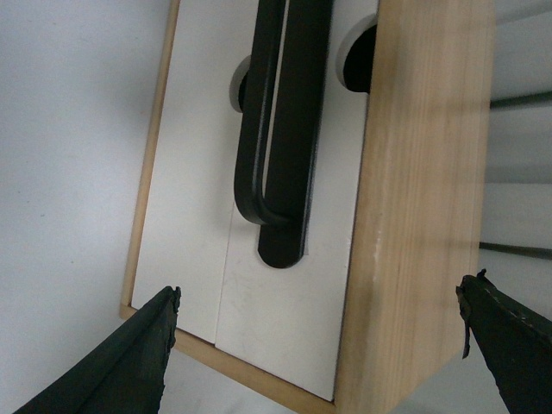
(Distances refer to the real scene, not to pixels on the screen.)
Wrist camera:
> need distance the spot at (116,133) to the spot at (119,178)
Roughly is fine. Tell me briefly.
Close to 0.04 m.
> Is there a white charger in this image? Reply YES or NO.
NO
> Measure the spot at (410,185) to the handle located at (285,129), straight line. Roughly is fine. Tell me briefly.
Somewhere around 0.07 m.
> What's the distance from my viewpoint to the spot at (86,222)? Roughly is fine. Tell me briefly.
Approximately 0.26 m.
